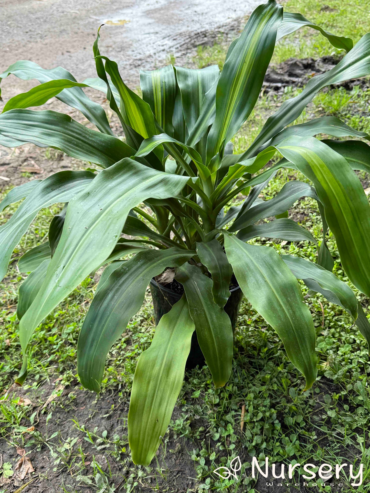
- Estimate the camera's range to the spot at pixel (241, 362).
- 143.9 cm
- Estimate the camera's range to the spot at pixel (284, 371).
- 140.7 cm
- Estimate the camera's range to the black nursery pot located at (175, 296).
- 126.6 cm
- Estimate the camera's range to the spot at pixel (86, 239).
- 88.1 cm
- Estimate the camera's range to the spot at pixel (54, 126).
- 116.1 cm
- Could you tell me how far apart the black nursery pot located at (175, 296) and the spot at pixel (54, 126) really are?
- 46.3 cm
